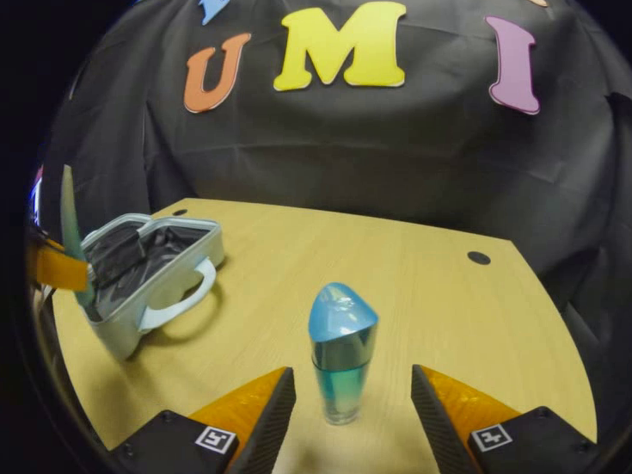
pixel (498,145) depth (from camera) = 52.6 centimeters
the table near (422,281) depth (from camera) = 44.6 centimeters
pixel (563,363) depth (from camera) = 21.7 centimeters
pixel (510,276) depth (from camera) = 44.0 centimeters
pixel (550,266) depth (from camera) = 61.5 centimeters
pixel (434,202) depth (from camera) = 65.3 centimeters
